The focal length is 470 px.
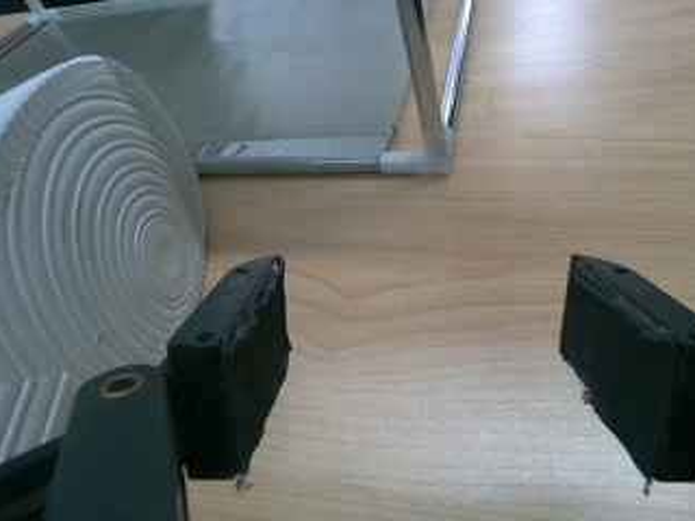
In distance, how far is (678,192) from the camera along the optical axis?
0.196 metres

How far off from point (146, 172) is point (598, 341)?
0.179m

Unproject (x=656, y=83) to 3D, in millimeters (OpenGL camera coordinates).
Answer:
(167, 96, -241)

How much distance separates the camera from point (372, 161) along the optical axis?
246 millimetres

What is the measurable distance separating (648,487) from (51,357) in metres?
0.179

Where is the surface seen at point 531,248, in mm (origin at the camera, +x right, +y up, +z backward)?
(79, 5, -197)

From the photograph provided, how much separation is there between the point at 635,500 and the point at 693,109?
0.194 metres

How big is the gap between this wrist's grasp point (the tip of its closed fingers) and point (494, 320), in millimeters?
83

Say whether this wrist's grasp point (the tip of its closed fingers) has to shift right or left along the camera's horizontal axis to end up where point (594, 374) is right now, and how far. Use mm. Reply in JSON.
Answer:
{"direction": "right", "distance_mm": 28}

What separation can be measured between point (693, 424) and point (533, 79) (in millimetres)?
249

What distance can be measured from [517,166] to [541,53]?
0.103 meters

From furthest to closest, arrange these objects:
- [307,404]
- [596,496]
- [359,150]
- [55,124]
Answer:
1. [359,150]
2. [307,404]
3. [55,124]
4. [596,496]

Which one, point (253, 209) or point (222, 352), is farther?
point (253, 209)

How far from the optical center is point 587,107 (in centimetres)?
24.3

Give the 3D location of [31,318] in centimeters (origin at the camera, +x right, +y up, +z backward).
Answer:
(-8.7, -1.6, -13.7)

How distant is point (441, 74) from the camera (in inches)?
11.46

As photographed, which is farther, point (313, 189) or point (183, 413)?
point (313, 189)

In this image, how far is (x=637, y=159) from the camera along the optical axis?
0.213 metres

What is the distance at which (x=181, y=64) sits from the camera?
1.260 ft

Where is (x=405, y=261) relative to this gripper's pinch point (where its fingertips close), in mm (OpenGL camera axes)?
(9, 6, -99)

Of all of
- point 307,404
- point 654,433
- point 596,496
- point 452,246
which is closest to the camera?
point 654,433

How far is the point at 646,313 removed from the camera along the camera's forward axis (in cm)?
7.2

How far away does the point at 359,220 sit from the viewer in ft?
0.764

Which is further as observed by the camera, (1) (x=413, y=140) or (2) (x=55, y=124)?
(1) (x=413, y=140)

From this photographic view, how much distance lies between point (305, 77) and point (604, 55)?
190 mm

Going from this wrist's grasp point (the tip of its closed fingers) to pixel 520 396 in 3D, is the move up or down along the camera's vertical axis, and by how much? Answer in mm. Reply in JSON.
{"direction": "down", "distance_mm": 41}

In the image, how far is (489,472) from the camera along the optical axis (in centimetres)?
15.0
